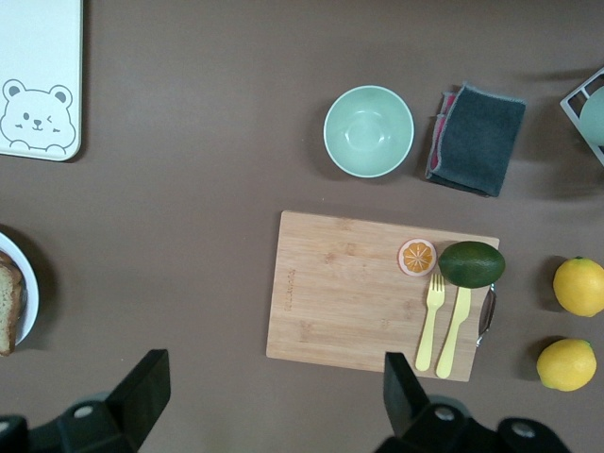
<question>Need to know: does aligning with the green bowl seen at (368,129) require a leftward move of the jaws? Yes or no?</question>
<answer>no</answer>
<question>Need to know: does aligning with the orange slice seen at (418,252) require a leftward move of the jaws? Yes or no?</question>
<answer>no</answer>
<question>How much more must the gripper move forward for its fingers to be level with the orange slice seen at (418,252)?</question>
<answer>379 mm or so.</answer>
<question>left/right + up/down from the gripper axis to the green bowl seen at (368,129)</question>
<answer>Go 107 mm right and 158 mm up.</answer>
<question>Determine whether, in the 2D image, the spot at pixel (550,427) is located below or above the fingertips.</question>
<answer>In the 2D image, the spot at pixel (550,427) is below the fingertips.</answer>
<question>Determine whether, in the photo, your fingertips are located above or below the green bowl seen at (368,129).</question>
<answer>The fingertips appear below the green bowl seen at (368,129) in the photo.</answer>
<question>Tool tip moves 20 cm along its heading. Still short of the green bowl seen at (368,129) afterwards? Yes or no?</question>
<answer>yes</answer>
